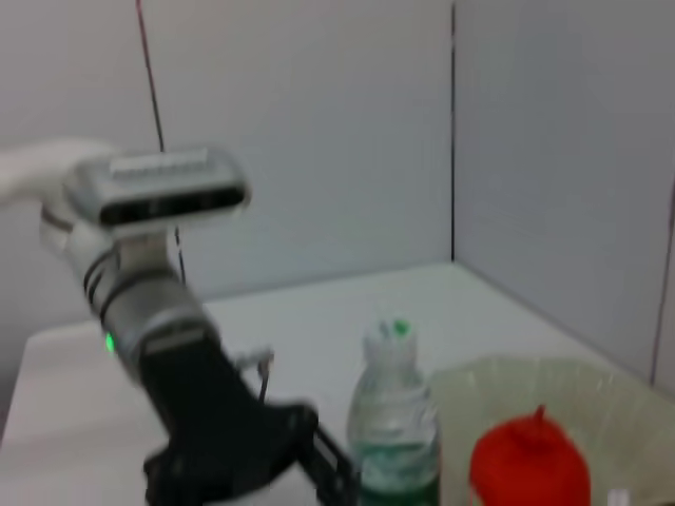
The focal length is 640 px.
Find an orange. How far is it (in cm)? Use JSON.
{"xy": [527, 464], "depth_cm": 44.3}
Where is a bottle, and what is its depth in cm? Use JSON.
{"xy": [397, 432], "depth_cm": 37.8}
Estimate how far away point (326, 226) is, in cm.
90.4
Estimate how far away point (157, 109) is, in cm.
78.6
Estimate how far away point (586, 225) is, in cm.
67.7
